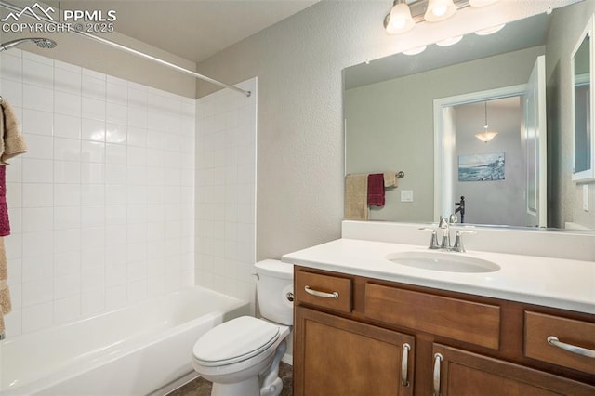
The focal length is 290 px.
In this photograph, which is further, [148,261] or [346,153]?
[148,261]

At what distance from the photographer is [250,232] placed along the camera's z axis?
2230mm

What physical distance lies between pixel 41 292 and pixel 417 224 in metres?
2.31

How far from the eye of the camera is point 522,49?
1.26 m

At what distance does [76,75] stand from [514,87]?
101 inches

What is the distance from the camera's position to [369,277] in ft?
3.39

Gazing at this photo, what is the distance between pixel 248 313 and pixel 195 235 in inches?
35.3

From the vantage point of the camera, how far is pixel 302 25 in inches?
75.3

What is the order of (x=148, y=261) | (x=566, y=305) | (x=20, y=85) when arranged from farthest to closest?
(x=148, y=261)
(x=20, y=85)
(x=566, y=305)

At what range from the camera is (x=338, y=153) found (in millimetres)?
1770

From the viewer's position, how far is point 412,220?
154 centimetres

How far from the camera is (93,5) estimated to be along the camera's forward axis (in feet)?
6.00

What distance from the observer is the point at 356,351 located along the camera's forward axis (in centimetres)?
106

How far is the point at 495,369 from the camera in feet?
2.68

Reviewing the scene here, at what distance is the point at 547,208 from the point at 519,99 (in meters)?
0.49

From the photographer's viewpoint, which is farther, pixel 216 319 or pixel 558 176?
pixel 216 319

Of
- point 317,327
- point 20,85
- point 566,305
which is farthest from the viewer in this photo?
point 20,85

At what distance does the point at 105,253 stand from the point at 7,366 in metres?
0.76

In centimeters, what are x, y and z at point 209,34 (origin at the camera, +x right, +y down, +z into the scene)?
(-66, -123, 219)

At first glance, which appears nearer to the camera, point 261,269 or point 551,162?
point 551,162

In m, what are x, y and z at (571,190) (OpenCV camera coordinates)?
(1.10, -0.03, 1.16)

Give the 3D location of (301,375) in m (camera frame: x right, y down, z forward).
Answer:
(0.02, 0.73, 1.20)

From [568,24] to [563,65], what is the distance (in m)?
0.17
